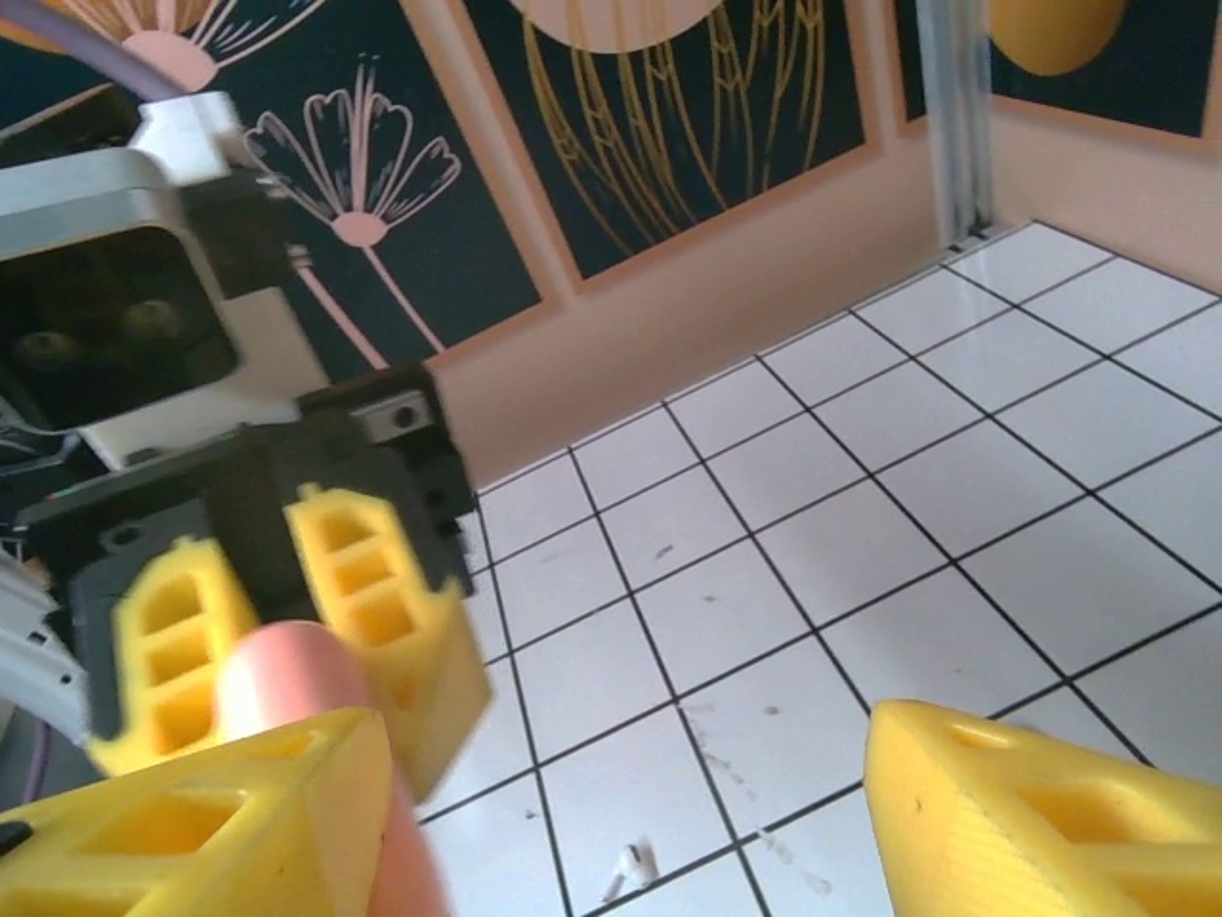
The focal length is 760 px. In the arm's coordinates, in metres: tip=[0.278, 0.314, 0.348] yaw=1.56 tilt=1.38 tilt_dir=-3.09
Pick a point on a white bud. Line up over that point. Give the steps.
White bud: pixel (621, 875)
Where the gripper would land: below the image
Offset right in the image ~ -0.111 m
Offset up in the image ~ 0.136 m
Image right, in the arm's axes = (cos(yaw), sin(yaw)) = (cos(1.56), sin(1.56)) = (0.011, 1.000)
Image up, in the arm's axes = (-sin(yaw), cos(yaw)) = (-1.000, 0.011)
Move = offset right * image right + offset up * image up = -0.111 * (0.011, 1.000) + 0.136 * (-1.000, 0.011) = (-0.137, -0.110) m
Target = tip + move = (0.278, 0.314) + (-0.137, -0.110) = (0.141, 0.204) m
Length of the move = sqrt((-0.137)**2 + (-0.110)**2) = 0.176 m
Lined up before the move (within 0.02 m)? 0.176 >= 0.02, so no
